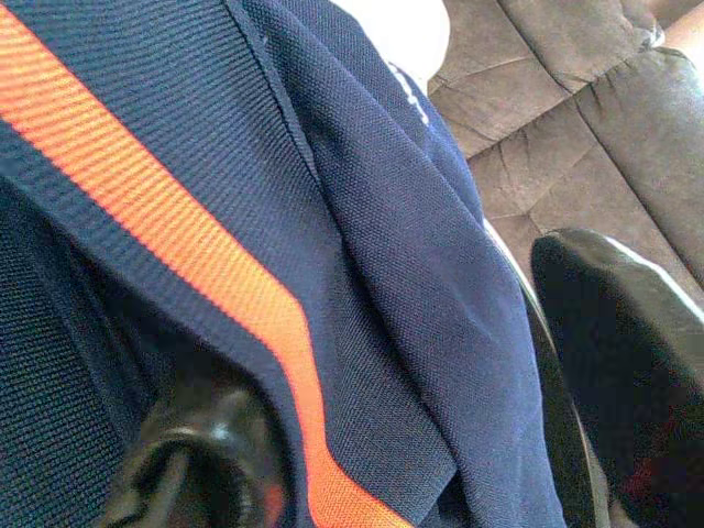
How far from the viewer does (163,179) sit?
5.6 cm

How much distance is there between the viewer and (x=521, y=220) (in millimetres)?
787

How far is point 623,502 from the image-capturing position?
0.068 metres

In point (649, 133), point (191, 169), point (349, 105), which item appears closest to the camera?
point (191, 169)

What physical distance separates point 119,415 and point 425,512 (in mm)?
60

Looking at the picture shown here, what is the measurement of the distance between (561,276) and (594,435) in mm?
29

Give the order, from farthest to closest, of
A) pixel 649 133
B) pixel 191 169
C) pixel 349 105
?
pixel 649 133 → pixel 349 105 → pixel 191 169

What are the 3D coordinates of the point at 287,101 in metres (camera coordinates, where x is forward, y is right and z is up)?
(0.078, -0.011, 0.028)

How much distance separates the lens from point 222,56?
0.069 metres

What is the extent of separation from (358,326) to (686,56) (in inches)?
37.92

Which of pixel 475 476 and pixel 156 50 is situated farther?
pixel 475 476

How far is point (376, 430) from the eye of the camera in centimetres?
8.6

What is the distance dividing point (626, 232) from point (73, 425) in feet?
2.770

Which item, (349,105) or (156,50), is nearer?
(156,50)

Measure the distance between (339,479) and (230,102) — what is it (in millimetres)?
67

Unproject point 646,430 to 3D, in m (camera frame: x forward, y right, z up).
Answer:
(0.062, 0.041, -0.024)

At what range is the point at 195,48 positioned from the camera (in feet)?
0.214

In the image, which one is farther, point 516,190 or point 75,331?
point 516,190

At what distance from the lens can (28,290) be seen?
74 mm

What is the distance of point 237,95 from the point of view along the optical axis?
0.228ft

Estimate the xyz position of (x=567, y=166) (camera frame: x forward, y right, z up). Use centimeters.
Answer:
(77.4, 37.9, 16.4)

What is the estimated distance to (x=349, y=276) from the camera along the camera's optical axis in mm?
87

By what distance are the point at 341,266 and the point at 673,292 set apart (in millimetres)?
54
